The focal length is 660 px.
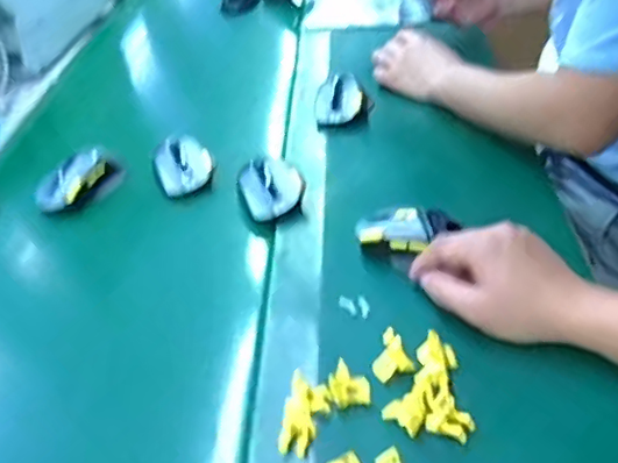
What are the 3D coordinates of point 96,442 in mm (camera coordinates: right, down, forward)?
(-230, 229, 731)

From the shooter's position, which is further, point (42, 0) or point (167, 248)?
point (42, 0)

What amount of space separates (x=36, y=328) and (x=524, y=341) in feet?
1.730

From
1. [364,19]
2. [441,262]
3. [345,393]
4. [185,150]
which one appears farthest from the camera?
[364,19]

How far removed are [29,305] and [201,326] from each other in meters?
0.192

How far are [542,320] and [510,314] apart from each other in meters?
0.026

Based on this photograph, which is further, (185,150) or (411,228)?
(185,150)

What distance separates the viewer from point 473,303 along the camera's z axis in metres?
0.543

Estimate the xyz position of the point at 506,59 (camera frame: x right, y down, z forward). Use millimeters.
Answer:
(321, -278, 1063)

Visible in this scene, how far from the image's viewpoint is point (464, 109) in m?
0.806

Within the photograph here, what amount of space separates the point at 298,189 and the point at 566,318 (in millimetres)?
311

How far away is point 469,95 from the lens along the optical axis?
777mm

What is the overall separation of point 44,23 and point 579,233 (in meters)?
0.851

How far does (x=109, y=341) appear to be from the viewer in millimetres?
773

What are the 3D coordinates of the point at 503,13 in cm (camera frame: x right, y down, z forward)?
(30.3, -34.1, 102.3)

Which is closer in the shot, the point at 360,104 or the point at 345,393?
the point at 345,393

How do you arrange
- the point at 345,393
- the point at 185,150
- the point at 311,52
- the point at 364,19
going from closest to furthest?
the point at 345,393 → the point at 185,150 → the point at 311,52 → the point at 364,19

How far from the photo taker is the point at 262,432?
49.5cm

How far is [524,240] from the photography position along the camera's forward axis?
0.523 m

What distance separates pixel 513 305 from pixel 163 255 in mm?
437

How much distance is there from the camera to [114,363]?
2.526 ft

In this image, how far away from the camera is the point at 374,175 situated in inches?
31.35

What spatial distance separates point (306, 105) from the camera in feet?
2.894
